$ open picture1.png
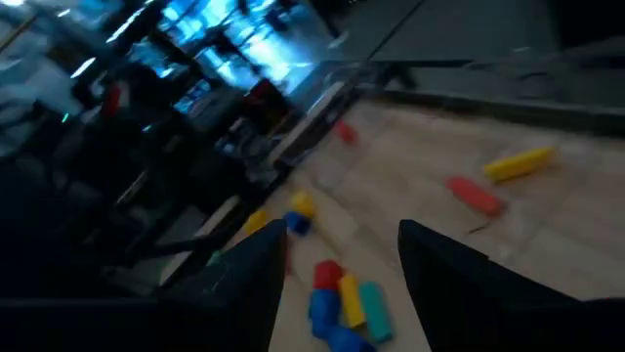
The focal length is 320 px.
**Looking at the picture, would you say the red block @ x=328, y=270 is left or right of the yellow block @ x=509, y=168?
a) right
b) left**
b

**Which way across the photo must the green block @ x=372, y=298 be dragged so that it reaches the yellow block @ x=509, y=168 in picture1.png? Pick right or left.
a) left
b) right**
b

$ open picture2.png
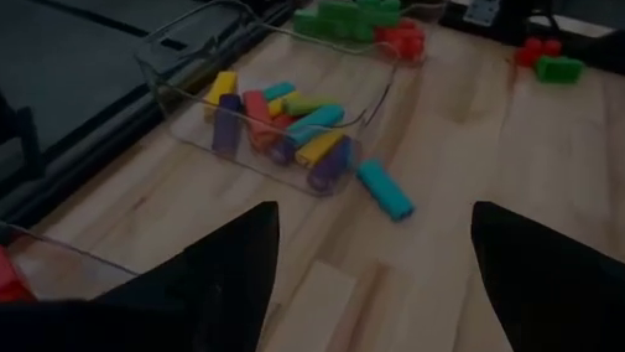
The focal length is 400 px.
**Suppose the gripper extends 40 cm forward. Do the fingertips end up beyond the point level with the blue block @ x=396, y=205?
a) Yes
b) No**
a

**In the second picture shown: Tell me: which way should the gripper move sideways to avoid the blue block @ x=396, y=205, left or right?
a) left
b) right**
a

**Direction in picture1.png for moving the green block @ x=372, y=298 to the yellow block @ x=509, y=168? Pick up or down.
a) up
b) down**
a

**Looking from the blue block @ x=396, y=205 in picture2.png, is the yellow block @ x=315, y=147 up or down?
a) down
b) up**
b

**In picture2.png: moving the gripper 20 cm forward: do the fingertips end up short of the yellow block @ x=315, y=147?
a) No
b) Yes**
b

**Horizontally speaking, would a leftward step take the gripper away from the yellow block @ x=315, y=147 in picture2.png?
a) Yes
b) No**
b

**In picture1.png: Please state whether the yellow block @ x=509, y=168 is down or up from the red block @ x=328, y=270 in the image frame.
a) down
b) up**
b

